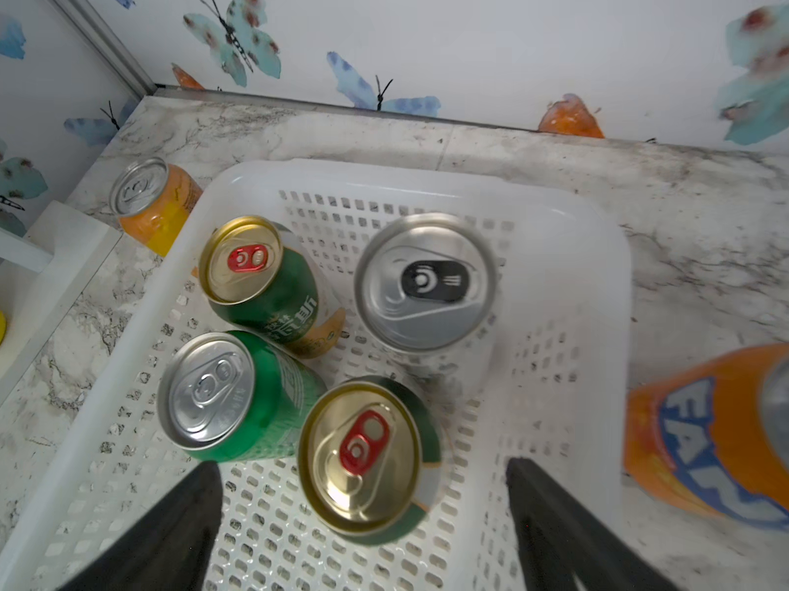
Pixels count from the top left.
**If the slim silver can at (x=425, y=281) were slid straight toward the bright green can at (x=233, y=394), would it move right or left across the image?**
Left.

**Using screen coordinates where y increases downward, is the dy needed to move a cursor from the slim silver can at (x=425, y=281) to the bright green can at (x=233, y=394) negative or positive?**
Positive.

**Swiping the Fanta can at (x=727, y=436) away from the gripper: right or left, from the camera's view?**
Right.

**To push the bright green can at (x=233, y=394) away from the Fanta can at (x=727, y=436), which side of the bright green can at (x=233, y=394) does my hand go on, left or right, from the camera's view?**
Right.

